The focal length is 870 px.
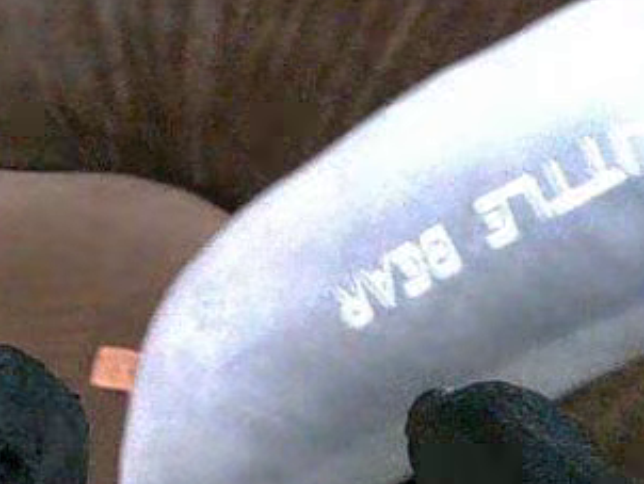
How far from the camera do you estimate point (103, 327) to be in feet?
2.257

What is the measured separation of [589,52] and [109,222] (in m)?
0.505

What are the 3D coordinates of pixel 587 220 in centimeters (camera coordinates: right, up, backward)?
(10.6, 0.7, -37.6)

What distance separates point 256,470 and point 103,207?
46.2 cm

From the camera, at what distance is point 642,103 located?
1.273ft

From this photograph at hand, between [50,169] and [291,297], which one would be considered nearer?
[291,297]

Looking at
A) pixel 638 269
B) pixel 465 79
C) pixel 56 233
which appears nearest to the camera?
pixel 638 269

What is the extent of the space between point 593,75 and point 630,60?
17 mm

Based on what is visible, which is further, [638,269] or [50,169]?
[50,169]

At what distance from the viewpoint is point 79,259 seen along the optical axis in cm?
75.8

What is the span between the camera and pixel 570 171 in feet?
1.265

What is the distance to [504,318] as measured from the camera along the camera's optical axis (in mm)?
395

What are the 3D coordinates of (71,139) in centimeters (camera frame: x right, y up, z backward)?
(-26.2, 10.8, -89.4)

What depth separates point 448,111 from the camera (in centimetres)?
46.1

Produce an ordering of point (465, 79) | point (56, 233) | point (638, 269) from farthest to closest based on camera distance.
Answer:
1. point (56, 233)
2. point (465, 79)
3. point (638, 269)

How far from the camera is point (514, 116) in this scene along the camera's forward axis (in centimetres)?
42.3

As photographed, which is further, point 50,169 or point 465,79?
point 50,169

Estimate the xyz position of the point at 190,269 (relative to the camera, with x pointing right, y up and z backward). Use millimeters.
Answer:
(-87, -18, -569)

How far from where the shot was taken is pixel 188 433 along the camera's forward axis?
0.473m

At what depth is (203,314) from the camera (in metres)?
0.503

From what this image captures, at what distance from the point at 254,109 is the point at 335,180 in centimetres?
38.1

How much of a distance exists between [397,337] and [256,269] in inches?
4.17

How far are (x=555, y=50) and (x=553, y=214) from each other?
0.114m
